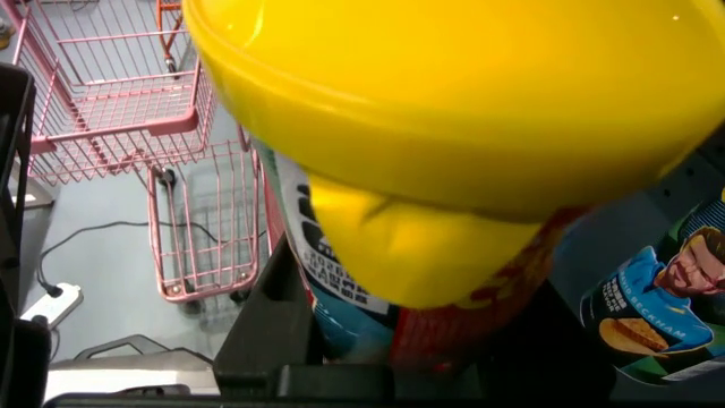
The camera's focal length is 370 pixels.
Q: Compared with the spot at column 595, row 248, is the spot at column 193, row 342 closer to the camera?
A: No
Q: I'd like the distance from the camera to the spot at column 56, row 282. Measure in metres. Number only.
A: 1.268
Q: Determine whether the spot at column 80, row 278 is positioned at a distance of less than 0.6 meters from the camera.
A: No
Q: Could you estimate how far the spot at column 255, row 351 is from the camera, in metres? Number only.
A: 0.074
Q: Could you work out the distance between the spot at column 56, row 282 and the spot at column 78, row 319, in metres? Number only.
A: 0.183
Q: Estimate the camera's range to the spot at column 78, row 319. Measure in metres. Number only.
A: 1.191
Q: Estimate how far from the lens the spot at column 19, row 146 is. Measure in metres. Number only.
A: 0.424
